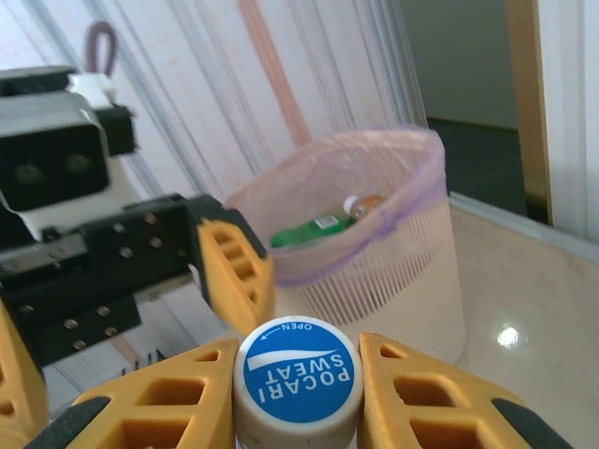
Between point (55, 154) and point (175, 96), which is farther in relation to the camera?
point (175, 96)

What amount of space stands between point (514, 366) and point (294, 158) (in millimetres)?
404

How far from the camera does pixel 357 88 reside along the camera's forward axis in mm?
753

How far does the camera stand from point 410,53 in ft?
2.421

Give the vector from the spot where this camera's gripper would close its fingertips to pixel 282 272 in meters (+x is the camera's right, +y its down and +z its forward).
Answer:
(-0.014, 0.011, 0.236)

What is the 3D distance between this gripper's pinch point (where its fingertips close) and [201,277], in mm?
134

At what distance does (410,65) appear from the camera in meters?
0.746

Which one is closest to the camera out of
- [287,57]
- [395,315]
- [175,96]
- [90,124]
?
[90,124]

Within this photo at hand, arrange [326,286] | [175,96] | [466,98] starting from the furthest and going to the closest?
[466,98]
[175,96]
[326,286]

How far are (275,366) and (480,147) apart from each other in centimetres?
293.5

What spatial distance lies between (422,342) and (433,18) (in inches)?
111.17

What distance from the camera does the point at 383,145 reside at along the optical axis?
480 mm

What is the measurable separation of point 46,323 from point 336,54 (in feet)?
2.242

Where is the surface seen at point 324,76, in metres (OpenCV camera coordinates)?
(0.053, -0.287, 0.722)

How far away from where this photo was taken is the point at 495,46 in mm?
2261

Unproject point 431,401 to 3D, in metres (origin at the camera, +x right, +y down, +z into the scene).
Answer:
(0.026, 0.035, 0.071)

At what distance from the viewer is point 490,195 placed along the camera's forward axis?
2.118m

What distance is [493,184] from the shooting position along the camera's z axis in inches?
86.16

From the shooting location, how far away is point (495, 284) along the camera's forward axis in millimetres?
585

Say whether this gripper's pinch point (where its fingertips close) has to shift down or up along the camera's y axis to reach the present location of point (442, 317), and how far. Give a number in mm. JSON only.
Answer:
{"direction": "down", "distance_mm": 79}

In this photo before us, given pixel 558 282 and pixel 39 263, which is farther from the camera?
pixel 558 282

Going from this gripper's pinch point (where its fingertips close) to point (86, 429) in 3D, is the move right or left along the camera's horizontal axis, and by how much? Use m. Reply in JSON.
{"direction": "left", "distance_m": 0.032}

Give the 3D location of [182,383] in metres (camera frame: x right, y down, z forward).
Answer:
(-0.022, 0.032, 0.071)

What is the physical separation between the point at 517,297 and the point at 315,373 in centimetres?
57.8

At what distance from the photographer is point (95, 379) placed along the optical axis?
0.758 meters

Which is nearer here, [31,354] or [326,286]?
[31,354]

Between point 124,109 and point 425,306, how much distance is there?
355 mm
